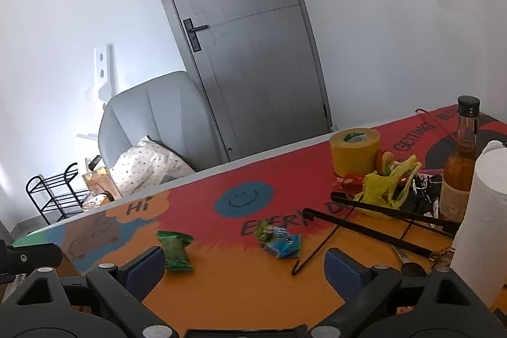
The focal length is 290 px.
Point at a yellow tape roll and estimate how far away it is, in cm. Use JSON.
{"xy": [354, 149], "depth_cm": 37.9}
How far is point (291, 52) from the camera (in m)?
1.762
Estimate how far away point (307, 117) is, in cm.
200.2
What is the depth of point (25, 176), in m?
2.110
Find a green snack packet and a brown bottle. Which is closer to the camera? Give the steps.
Green snack packet: at (176, 250), depth: about 34.9 cm
Brown bottle: at (461, 163), depth: about 23.5 cm
Comparison: 23.5 < 34.9
Answer: brown bottle
